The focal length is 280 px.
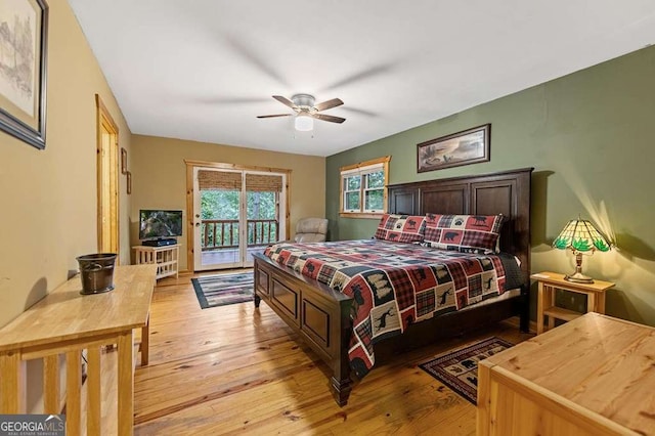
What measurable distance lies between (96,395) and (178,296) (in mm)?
3018

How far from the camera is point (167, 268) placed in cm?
450

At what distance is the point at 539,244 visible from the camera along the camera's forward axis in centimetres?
279

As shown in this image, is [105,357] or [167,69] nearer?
[105,357]

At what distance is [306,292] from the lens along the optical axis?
2.12m

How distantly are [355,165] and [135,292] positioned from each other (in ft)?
14.8

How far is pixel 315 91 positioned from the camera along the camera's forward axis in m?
2.90

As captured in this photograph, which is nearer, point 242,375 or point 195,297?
point 242,375

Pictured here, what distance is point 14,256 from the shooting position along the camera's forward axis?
1.12 m

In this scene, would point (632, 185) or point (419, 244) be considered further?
point (419, 244)

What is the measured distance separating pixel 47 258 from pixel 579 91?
4.06m

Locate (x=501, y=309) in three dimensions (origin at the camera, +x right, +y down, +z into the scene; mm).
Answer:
(1646, 864, 2645)

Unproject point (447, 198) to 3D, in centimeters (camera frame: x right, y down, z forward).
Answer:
(155, -26, 362)

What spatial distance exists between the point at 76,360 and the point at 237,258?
15.5 feet

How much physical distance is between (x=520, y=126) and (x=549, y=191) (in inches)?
30.0

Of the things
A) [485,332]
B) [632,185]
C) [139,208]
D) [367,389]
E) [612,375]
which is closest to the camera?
[612,375]

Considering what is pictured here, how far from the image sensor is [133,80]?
2705 millimetres

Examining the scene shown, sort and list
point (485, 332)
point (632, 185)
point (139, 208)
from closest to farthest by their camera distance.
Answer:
point (632, 185) → point (485, 332) → point (139, 208)

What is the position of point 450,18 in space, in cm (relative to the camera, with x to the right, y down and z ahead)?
(81, -131, 184)

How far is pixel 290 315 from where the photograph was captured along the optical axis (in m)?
2.43

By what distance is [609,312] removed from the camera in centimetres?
236

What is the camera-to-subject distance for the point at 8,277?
1.07 m

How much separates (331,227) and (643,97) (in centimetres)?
482
